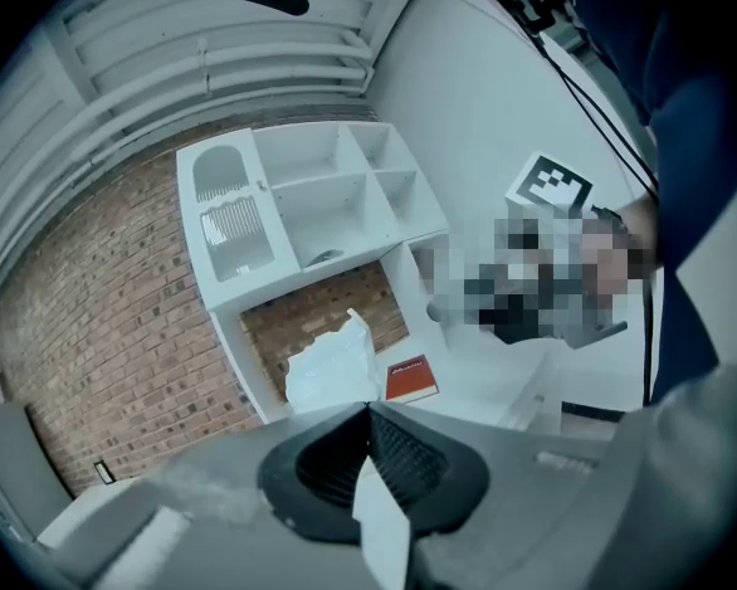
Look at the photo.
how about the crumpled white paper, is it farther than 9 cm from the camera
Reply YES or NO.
YES
